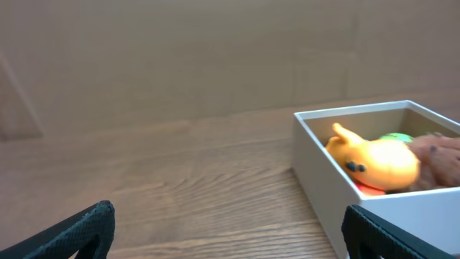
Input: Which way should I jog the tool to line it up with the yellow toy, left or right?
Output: Right.
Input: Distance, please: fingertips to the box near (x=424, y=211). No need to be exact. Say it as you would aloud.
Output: Twenty-one centimetres.
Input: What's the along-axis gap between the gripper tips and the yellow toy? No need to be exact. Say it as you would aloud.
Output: Fourteen centimetres.
